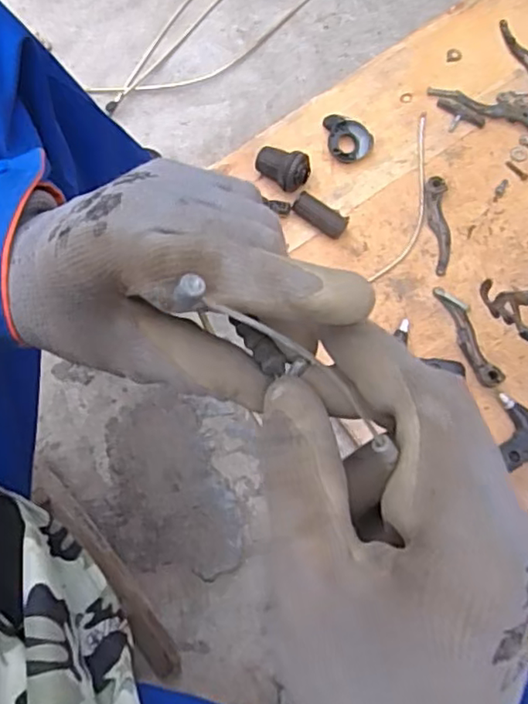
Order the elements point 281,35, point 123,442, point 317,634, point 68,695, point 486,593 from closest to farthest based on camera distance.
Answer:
point 486,593 < point 317,634 < point 68,695 < point 123,442 < point 281,35

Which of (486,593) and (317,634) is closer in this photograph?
(486,593)

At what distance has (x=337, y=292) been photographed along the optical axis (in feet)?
0.63

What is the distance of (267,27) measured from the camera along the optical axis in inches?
32.07

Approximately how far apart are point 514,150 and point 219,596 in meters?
0.63

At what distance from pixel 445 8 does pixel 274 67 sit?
0.28 metres

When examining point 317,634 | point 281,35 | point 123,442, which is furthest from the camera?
point 281,35

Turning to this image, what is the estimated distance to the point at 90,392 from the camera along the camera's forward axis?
0.74m

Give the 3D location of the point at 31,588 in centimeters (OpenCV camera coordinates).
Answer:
(-10.5, 10.0, 30.8)

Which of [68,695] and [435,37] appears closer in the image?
[68,695]

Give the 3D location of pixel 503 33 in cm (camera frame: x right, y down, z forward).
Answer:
(34.2, -45.1, 78.8)

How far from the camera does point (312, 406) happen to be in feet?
0.74

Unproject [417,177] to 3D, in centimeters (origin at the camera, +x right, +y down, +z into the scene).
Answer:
(19.8, -22.8, 75.7)

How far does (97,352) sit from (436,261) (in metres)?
0.58

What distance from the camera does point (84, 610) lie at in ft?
1.16

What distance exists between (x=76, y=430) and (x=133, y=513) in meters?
0.11

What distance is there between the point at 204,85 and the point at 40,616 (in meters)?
0.69

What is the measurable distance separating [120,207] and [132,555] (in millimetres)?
570

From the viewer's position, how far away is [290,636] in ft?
0.68

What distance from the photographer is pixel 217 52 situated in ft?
2.64

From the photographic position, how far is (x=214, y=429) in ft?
2.40

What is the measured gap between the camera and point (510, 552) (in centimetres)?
18.9

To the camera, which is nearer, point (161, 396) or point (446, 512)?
point (446, 512)
